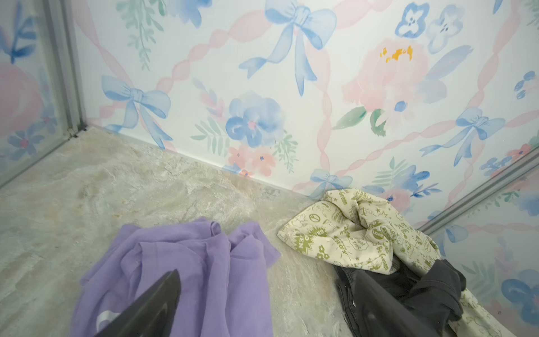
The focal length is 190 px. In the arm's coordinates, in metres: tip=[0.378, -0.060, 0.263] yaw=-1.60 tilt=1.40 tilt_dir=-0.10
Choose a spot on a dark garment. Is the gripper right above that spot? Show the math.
Dark garment: at (377, 316)
Spot straight below the gripper: below the image
Error right in the image ~ 0.037 m
Error up in the image ~ -0.017 m, ignoring height (the point only appears above the landing spot because of the viewpoint)
Image right, in the arm's axes = (cos(yaw), sin(yaw)) = (cos(-1.60), sin(-1.60)) = (-0.029, -1.000)
Image up, in the arm's axes = (-sin(yaw), cos(yaw)) = (1.000, -0.029)
Move = error right * image right + error up * image up = 0.037 * (-0.029, -1.000) + (-0.017) * (1.000, -0.029) = (-0.018, -0.037) m
Target = tip + move = (0.378, -0.060) + (-0.018, -0.037) = (0.360, -0.097) m
Distance to move = sqrt((-0.018)**2 + (-0.037)**2) = 0.041 m
Lined up (within 0.02 m)? 0.041 >= 0.02, so no
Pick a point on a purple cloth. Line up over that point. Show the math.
Purple cloth: at (221, 264)
Spot straight below the gripper: below the image
Error right in the image ~ 0.011 m
Error up in the image ~ 0.098 m
Image right, in the arm's axes = (cos(yaw), sin(yaw)) = (cos(-1.60), sin(-1.60)) = (-0.029, -1.000)
Image up, in the arm's axes = (-sin(yaw), cos(yaw)) = (1.000, -0.029)
Move = error right * image right + error up * image up = 0.011 * (-0.029, -1.000) + 0.098 * (1.000, -0.029) = (0.098, -0.014) m
Target = tip + move = (0.378, -0.060) + (0.098, -0.014) = (0.476, -0.074) m
Distance to move = sqrt(0.098**2 + (-0.014)**2) = 0.099 m
Already lined up (within 0.02 m)? 0.099 >= 0.02, so no
